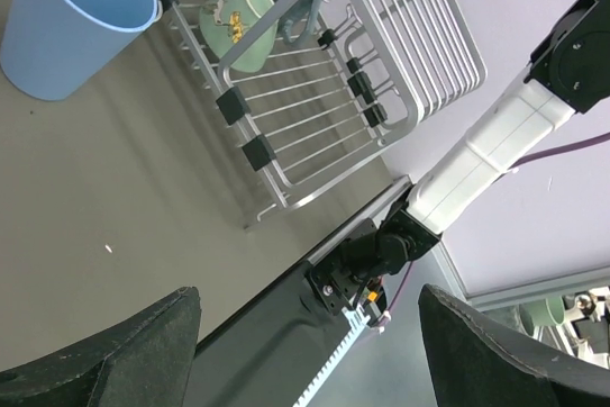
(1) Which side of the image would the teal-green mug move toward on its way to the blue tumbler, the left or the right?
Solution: Left
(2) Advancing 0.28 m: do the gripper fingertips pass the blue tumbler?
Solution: Yes
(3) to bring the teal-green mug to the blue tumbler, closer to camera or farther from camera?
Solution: Closer
